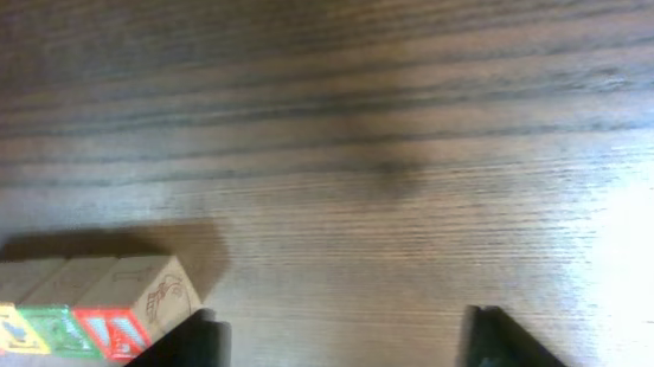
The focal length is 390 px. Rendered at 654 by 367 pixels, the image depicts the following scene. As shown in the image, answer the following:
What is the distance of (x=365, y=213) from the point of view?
128 mm

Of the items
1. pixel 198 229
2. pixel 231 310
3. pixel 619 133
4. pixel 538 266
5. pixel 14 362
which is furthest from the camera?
pixel 14 362

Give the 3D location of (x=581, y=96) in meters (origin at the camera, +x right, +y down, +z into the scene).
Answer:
(0.063, -0.022, 0.096)

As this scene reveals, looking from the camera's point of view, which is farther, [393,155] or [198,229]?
[198,229]

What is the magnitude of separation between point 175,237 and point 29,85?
0.073 metres

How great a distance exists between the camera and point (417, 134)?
0.361ft

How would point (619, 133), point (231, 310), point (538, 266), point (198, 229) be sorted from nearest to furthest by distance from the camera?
point (619, 133) → point (538, 266) → point (198, 229) → point (231, 310)

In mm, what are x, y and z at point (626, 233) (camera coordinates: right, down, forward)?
(87, 15, 112)

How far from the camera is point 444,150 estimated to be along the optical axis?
0.111m

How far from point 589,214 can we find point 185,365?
0.113m

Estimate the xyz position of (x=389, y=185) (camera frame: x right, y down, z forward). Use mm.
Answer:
(19, 1, 120)

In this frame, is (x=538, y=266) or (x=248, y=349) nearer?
(x=538, y=266)

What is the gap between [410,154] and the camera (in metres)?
0.114

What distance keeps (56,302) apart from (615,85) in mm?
195

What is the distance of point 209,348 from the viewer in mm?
89

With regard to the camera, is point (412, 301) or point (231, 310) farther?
point (231, 310)

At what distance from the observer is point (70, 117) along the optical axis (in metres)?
0.134

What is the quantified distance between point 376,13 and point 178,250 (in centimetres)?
11.8

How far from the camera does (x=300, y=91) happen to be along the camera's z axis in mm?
111

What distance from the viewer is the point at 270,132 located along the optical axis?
0.120 metres

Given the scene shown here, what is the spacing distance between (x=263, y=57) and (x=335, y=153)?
0.035 m

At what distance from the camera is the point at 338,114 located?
112mm

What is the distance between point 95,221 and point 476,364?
152 mm
